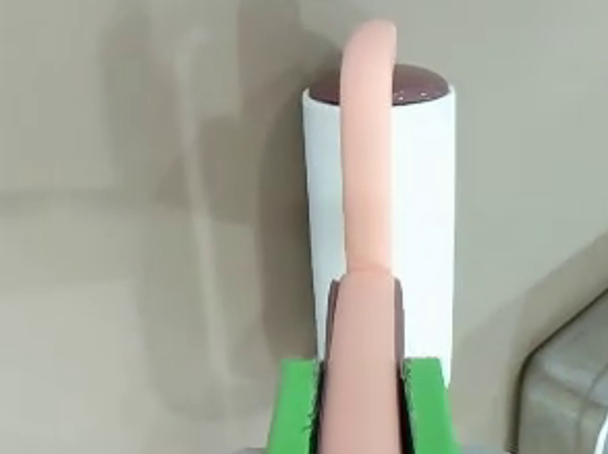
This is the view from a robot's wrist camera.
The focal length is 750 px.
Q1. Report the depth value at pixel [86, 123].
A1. Looks like 18.1 centimetres.

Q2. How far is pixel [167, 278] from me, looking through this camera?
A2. Roughly 21.0 centimetres from the viewpoint.

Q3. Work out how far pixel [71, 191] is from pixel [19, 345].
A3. Somewhere around 4.2 centimetres.

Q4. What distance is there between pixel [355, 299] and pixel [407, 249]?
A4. About 4.9 centimetres.

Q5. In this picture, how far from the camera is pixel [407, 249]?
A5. 20.5 centimetres, roughly.

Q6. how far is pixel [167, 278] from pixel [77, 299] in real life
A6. It's about 2.8 centimetres.

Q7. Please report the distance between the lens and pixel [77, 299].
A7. 19.3 centimetres from the camera.

